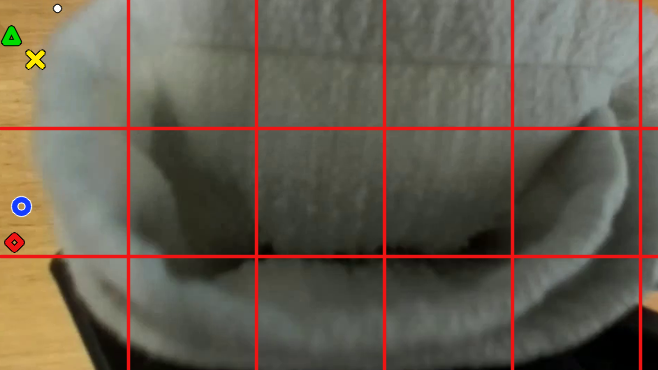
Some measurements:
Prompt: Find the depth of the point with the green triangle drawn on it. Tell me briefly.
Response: Looks like 22.3 cm.

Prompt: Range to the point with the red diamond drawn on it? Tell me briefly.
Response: Roughly 25.3 cm from the viewpoint.

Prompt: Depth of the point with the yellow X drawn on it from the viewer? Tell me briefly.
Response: The point with the yellow X drawn on it sits about 22.8 cm away.

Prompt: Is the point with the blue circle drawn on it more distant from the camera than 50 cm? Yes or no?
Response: No.

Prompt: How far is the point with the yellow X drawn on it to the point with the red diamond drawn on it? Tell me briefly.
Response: It comes to 9.4 cm.

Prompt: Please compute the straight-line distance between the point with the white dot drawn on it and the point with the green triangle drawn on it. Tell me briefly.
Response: That's roughly 2.5 cm.

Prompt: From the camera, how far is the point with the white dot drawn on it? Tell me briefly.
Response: I'd estimate 22.3 cm.

